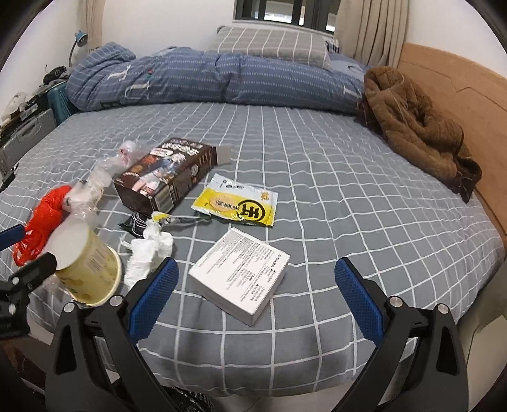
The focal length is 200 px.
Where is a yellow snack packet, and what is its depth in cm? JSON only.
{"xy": [236, 206], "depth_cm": 27.4}
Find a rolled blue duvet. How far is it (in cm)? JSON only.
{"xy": [206, 79], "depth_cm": 62.5}
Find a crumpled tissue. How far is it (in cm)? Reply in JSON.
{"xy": [149, 250], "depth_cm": 17.0}
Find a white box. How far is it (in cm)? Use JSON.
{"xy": [241, 276], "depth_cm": 16.1}
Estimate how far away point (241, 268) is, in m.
0.166
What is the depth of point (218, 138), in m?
0.449
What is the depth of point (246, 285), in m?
0.155
